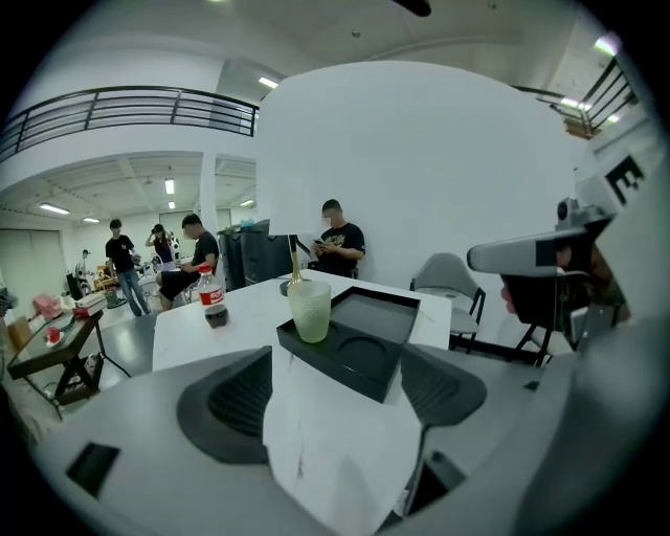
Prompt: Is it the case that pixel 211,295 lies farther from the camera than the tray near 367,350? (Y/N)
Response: Y

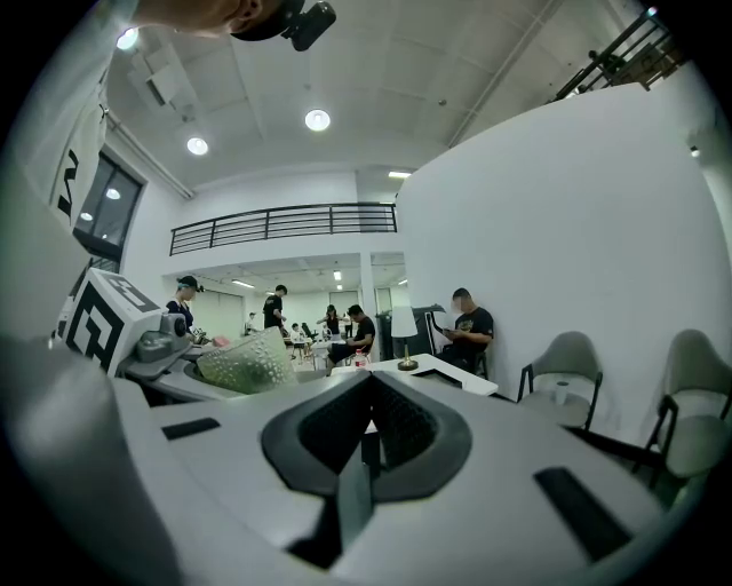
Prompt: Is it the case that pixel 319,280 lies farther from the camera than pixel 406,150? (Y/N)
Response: Y

